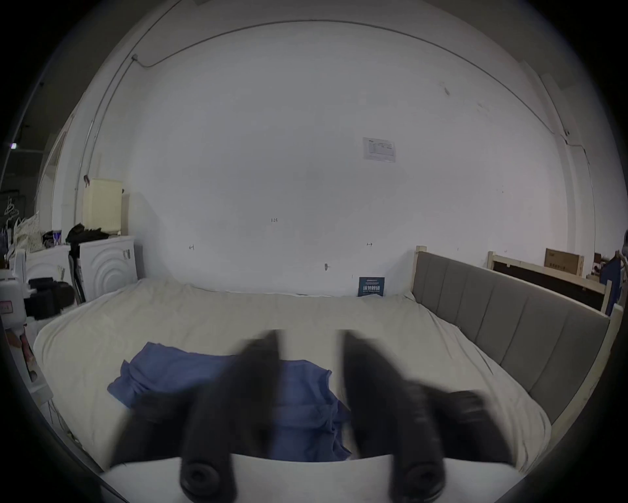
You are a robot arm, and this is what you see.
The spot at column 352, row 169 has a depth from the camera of 1102mm.
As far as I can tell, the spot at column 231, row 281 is 1206mm from the camera.
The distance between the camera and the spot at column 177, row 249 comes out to 1189mm.
